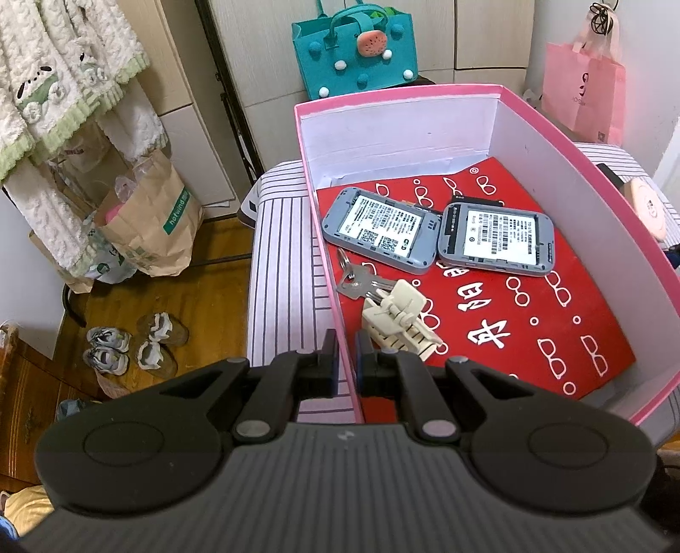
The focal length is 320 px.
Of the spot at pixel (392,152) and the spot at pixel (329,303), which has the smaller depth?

the spot at pixel (329,303)

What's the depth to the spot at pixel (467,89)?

0.249 metres

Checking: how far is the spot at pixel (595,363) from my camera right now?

0.163 metres

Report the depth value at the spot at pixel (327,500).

0.040 metres

